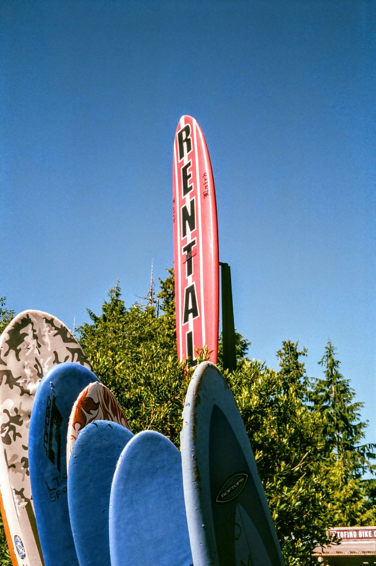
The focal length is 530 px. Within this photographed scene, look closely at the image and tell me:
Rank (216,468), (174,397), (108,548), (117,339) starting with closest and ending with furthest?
1. (216,468)
2. (108,548)
3. (174,397)
4. (117,339)

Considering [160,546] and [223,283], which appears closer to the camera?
[160,546]

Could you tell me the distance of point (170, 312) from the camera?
21922 mm

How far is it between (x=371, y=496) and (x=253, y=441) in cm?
2370

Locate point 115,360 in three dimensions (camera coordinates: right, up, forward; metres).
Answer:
(-1.22, -1.30, 8.89)

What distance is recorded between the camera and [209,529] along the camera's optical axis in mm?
2547

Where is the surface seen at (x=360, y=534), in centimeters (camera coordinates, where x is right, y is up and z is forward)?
(525, -769, 1619)

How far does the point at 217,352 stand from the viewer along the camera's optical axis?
7562 mm

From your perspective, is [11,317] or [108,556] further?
[11,317]

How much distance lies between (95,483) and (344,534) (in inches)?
604

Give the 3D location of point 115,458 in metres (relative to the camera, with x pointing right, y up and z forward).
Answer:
(-0.49, -1.19, 3.60)

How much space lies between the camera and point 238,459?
301 centimetres

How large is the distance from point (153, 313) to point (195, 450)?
2211 centimetres

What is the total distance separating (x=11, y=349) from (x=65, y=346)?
555 mm

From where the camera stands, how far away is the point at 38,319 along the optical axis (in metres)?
5.02

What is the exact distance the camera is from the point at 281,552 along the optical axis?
3262mm

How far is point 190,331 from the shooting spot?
8047 mm

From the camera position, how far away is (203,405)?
2.80 meters

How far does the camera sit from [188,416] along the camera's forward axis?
2682 mm

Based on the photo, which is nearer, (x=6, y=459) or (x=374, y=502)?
(x=6, y=459)

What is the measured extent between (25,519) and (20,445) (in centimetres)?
59

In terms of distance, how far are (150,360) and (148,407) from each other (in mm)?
1551

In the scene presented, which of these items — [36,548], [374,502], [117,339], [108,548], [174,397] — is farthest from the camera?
[374,502]
